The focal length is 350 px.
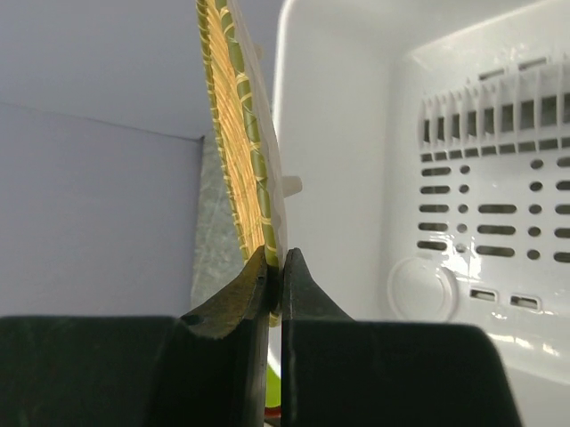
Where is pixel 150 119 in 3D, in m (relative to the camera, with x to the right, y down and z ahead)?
(-0.285, -0.185, 0.699)

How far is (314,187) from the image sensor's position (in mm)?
328

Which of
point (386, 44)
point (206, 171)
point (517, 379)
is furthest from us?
point (206, 171)

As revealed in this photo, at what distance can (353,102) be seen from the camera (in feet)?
1.168

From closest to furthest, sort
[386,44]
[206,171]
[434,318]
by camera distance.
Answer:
1. [434,318]
2. [386,44]
3. [206,171]

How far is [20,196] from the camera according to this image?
0.621 m

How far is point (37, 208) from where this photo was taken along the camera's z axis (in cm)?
63.7

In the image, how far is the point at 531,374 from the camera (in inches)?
10.69

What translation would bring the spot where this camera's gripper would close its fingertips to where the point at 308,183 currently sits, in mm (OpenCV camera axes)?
(21, -44, 175)

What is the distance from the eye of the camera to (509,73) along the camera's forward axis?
0.980 ft

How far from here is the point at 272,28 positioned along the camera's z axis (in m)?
0.386

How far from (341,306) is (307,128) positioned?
17.7cm

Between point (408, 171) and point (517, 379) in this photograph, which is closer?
point (517, 379)

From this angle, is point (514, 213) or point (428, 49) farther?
point (428, 49)

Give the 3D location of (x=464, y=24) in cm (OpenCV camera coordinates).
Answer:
(16.3, -17.6, 32.6)

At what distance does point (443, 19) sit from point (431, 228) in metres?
0.198

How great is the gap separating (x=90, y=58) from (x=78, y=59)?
18 millimetres

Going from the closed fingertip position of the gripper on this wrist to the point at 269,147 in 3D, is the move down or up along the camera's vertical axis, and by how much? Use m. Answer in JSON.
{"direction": "up", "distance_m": 0.038}

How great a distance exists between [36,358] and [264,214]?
8.1 centimetres

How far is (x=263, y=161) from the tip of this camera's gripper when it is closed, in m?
0.057

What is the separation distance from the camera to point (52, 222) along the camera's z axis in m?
0.651

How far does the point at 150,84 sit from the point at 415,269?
1.534ft

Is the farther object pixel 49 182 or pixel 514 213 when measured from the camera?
pixel 49 182

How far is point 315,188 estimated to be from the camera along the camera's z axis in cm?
32.8

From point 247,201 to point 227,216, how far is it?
0.497 metres

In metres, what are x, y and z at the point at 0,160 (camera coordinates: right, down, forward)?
(-0.508, -0.089, 0.603)

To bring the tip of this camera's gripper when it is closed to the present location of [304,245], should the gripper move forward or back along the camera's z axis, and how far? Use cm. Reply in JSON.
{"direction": "forward", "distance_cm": 17.1}
